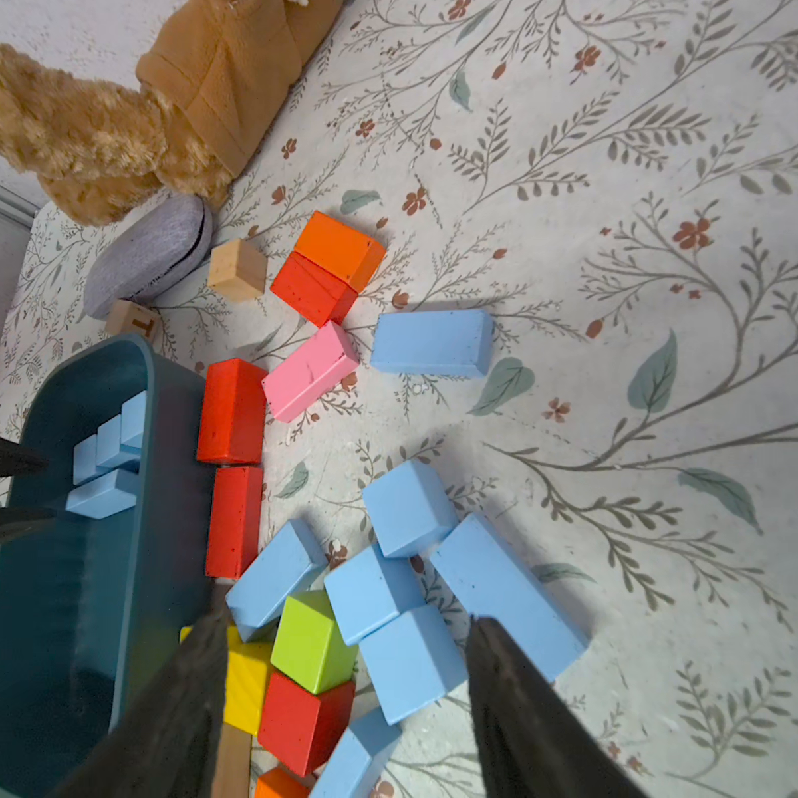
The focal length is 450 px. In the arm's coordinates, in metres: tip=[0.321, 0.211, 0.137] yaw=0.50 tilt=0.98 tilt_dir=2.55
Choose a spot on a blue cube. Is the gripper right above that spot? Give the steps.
Blue cube: at (412, 655)
Going straight down, the gripper lands at: (514, 612)
Gap right in the image ≈ -0.033 m
Gap up in the image ≈ -0.015 m
Image right, in the arm's axes = (cos(yaw), sin(yaw)) = (cos(0.50), sin(0.50)) = (0.878, 0.479)
Image up, in the arm's axes = (-sin(yaw), cos(yaw)) = (-0.479, 0.878)
Move = gap right × image right + gap up × image up = -0.033 × (0.878, 0.479) + (-0.015) × (-0.479, 0.878) = (-0.022, -0.029) m
Goal = tip + move = (0.321, 0.211) + (-0.022, -0.029) = (0.299, 0.182) m
Length of the move = √((-0.022)² + (-0.029)²) = 0.036 m
Lined up (within 0.02 m)? 0.036 ≥ 0.02, so no
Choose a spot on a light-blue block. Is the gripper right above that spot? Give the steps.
Light-blue block: at (501, 591)
Going straight down, the gripper lands at: (514, 612)
Gap right in the image ≈ 0.000 m
Gap up in the image ≈ 0.008 m
Image right, in the arm's axes = (cos(yaw), sin(yaw)) = (cos(0.50), sin(0.50)) = (0.878, 0.479)
Image up, in the arm's axes = (-sin(yaw), cos(yaw)) = (-0.479, 0.878)
Move = gap right × image right + gap up × image up = 0.000 × (0.878, 0.479) + 0.008 × (-0.479, 0.878) = (-0.004, 0.007) m
Goal = tip + move = (0.321, 0.211) + (-0.004, 0.007) = (0.317, 0.218) m
Length of the move = √((-0.004)² + 0.007²) = 0.008 m
Lined up (within 0.02 m)? 0.008 < 0.02, so yes
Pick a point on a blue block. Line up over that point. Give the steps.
Blue block: at (407, 503)
Going straight down, the gripper lands at: (514, 612)
Gap right in the image ≈ -0.032 m
Gap up in the image ≈ 0.041 m
Image right, in the arm's axes = (cos(yaw), sin(yaw)) = (cos(0.50), sin(0.50)) = (0.878, 0.479)
Image up, in the arm's axes = (-sin(yaw), cos(yaw)) = (-0.479, 0.878)
Move = gap right × image right + gap up × image up = -0.032 × (0.878, 0.479) + 0.041 × (-0.479, 0.878) = (-0.048, 0.021) m
Goal = tip + move = (0.321, 0.211) + (-0.048, 0.021) = (0.273, 0.232) m
Length of the move = √((-0.048)² + 0.021²) = 0.052 m
Lined up already (within 0.02 m)? 0.052 ≥ 0.02, so no
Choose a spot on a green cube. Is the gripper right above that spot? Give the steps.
Green cube: at (314, 658)
Going straight down, the gripper lands at: (514, 612)
Gap right in the image ≈ -0.083 m
Gap up in the image ≈ -0.020 m
Image right, in the arm's axes = (cos(yaw), sin(yaw)) = (cos(0.50), sin(0.50)) = (0.878, 0.479)
Image up, in the arm's axes = (-sin(yaw), cos(yaw)) = (-0.479, 0.878)
Move = gap right × image right + gap up × image up = -0.083 × (0.878, 0.479) + (-0.020) × (-0.479, 0.878) = (-0.063, -0.057) m
Goal = tip + move = (0.321, 0.211) + (-0.063, -0.057) = (0.258, 0.154) m
Length of the move = √((-0.063)² + (-0.057)²) = 0.085 m
Lined up (within 0.02 m)? 0.085 ≥ 0.02, so no
